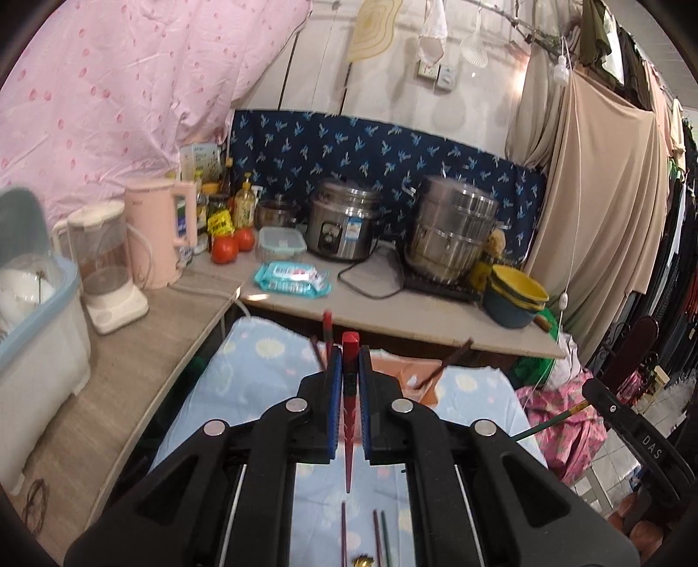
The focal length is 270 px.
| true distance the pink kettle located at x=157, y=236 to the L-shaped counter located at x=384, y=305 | 60.8 cm |
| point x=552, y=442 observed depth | 63.3 cm |
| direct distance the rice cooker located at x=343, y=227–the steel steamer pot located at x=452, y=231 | 34.3 cm |
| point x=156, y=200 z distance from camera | 44.3 cm |
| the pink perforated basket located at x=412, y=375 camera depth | 39.7 cm |
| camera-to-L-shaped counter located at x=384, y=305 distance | 74.1 cm |
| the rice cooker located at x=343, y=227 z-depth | 84.9 cm |
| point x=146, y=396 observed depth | 29.4 cm |
